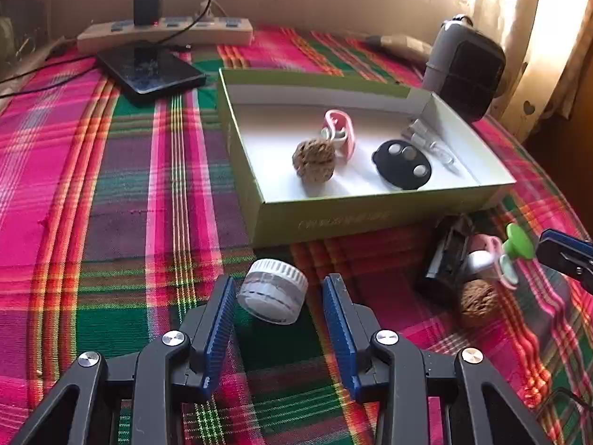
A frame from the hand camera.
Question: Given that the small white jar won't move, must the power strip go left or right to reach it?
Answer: Right

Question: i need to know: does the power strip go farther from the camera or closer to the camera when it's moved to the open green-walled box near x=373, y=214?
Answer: Closer

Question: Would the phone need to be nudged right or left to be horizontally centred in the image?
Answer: Right

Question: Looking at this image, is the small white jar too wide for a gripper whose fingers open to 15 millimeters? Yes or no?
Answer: Yes

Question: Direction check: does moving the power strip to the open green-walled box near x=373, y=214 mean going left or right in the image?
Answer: Right

